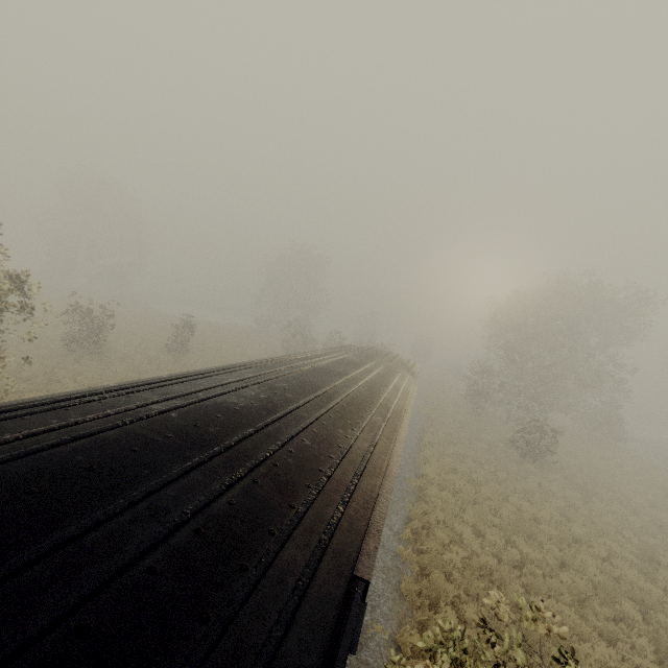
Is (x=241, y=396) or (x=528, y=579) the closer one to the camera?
(x=241, y=396)

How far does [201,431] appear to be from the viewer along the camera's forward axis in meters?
3.02

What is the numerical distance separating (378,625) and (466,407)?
2888cm

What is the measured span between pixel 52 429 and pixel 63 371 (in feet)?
64.7

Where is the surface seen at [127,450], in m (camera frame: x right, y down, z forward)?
(-1.51, 0.85, 2.44)

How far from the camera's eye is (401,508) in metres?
12.2

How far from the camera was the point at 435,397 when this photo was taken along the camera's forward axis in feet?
110

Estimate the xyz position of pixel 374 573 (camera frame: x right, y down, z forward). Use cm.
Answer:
(106, 630, 879)

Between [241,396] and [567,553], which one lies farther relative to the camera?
[567,553]

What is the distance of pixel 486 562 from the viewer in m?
10.7

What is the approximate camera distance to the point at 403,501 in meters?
12.7

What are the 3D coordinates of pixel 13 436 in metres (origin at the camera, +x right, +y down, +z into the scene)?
(-2.24, 0.72, 2.33)

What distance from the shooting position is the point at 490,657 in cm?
370

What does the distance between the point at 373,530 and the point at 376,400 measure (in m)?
3.64

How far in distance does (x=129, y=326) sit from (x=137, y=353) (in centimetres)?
990

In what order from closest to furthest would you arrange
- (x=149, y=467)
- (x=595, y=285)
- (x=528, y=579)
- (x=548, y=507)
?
(x=149, y=467)
(x=528, y=579)
(x=548, y=507)
(x=595, y=285)

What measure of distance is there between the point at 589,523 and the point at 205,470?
18.7 meters

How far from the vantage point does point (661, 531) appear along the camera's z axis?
16.0 meters

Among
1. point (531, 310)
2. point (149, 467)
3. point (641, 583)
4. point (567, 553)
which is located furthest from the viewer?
point (531, 310)

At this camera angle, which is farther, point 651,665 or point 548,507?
point 548,507
